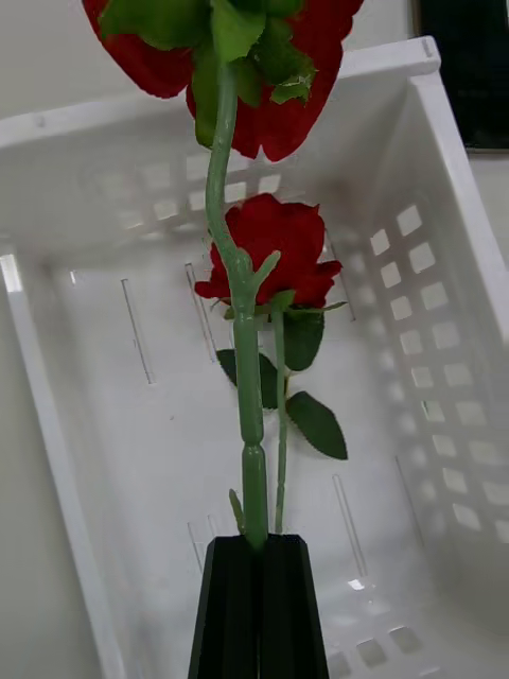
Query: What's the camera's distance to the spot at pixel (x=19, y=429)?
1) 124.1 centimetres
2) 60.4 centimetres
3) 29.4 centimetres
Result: 3
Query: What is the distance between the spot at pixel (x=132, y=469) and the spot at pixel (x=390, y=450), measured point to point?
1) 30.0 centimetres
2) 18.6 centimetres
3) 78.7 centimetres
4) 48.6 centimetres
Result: 2
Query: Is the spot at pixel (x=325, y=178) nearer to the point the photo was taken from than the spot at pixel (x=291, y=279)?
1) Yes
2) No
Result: 2
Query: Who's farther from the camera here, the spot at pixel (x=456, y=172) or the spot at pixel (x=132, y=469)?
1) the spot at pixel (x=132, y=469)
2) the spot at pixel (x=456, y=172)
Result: 1
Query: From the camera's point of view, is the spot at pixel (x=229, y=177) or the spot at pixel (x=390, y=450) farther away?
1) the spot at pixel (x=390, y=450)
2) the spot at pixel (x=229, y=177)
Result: 1
